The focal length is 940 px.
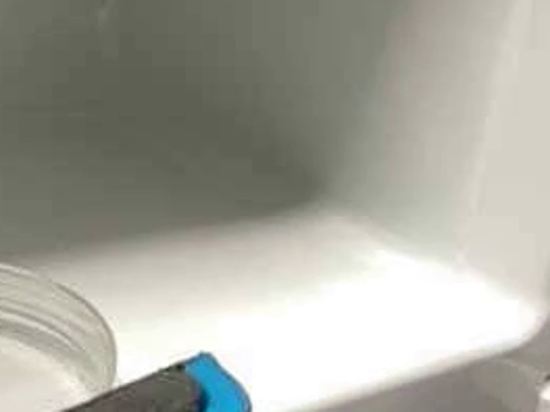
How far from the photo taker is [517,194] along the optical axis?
0.28 meters

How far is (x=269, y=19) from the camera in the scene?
366mm

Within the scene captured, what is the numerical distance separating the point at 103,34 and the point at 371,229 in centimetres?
20.0

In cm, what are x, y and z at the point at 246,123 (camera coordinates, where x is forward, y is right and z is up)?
(38.7, -1.2, 3.3)

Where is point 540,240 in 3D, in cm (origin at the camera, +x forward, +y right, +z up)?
(27.4, 7.3, -1.0)

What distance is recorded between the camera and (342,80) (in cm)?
33.4

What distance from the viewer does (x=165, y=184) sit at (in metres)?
0.36

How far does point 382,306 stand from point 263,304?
0.04 m

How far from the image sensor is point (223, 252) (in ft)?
1.02

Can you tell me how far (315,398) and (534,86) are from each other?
0.10 m

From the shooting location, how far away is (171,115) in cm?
43.5

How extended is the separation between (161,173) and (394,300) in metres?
0.13

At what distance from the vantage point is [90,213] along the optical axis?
0.33 m

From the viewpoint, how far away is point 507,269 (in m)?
0.28

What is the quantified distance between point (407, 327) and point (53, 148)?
186 mm

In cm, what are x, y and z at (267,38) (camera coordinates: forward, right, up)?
(36.8, -0.3, 6.4)

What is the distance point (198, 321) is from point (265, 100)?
133 mm

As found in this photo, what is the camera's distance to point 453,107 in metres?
0.29
